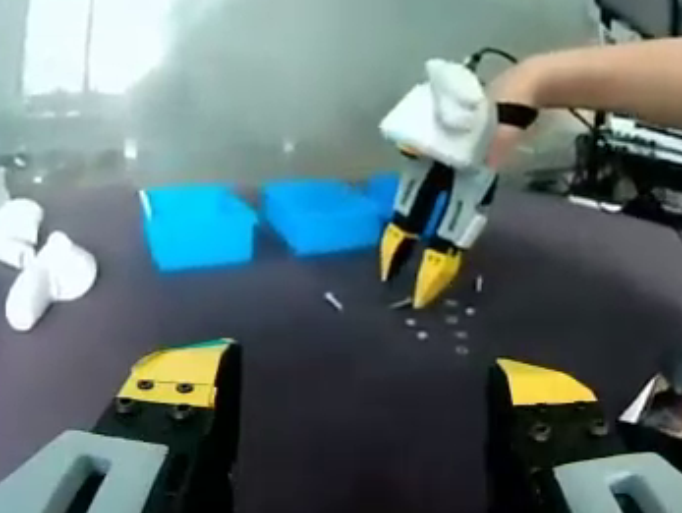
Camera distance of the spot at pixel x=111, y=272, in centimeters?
44.3 cm
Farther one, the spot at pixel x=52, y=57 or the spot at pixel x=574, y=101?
The spot at pixel x=52, y=57
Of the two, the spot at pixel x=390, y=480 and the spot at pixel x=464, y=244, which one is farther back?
The spot at pixel x=464, y=244
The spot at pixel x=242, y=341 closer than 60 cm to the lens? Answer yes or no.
Yes
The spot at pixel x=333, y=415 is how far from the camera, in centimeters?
26.4 cm
